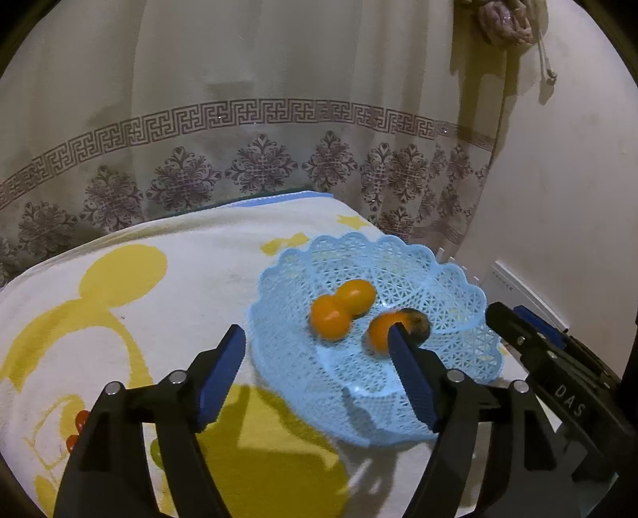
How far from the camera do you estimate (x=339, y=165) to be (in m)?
0.531

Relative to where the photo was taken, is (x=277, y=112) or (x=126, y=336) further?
(x=277, y=112)

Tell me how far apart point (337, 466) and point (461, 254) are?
3.257 feet

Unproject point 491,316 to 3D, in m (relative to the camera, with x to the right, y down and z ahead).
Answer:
(0.120, 0.037, 0.134)

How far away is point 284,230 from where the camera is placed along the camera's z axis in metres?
0.336

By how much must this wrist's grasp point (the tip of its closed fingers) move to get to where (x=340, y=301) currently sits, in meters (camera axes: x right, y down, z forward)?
(0.023, 0.002, 0.096)

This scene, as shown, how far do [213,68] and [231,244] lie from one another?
0.996 ft

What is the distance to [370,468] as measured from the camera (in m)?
0.129

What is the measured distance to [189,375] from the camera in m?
0.073

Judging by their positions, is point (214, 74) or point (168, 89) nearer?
point (168, 89)

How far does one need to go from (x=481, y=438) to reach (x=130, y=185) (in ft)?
1.964

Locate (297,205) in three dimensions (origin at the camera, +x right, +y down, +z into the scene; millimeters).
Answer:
(-32, -96, 402)

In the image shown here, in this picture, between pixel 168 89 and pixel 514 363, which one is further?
pixel 168 89

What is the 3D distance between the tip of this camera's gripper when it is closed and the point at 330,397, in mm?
77

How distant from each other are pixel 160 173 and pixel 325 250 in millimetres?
331

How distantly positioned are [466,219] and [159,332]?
0.983 meters

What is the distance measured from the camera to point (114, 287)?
23.6cm

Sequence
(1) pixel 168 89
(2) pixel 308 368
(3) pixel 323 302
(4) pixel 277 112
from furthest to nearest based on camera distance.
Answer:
(4) pixel 277 112 > (1) pixel 168 89 > (3) pixel 323 302 > (2) pixel 308 368

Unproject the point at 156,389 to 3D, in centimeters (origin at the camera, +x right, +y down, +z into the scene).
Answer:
(-5.6, 4.4, 6.4)

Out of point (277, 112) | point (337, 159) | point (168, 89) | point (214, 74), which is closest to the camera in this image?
point (168, 89)

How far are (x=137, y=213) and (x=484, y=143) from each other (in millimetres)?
1009

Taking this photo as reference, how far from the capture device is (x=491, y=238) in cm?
77.1

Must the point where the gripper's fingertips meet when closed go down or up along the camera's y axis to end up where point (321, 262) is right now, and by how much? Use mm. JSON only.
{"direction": "up", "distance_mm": 35}

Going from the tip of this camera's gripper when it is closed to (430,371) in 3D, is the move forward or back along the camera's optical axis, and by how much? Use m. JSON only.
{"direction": "back", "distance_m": 0.054}

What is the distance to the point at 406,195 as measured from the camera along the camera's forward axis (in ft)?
1.821

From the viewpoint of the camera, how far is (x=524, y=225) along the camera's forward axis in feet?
2.086

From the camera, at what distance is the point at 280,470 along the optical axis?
0.421 feet
